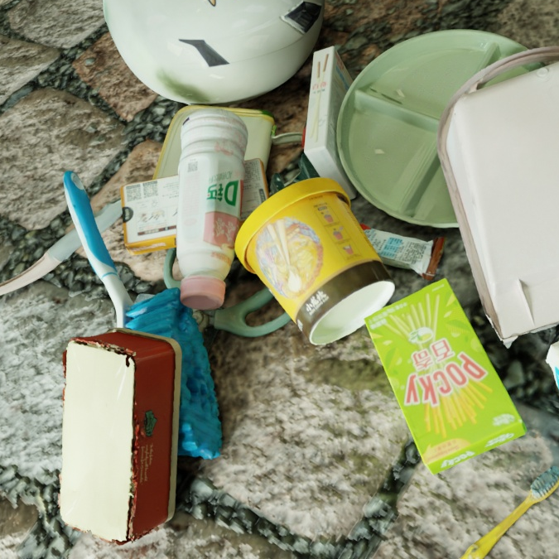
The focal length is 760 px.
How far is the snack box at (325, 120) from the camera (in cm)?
82.8
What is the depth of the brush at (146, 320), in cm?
72.6
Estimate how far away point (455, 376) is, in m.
0.64
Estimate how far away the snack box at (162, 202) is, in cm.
79.1
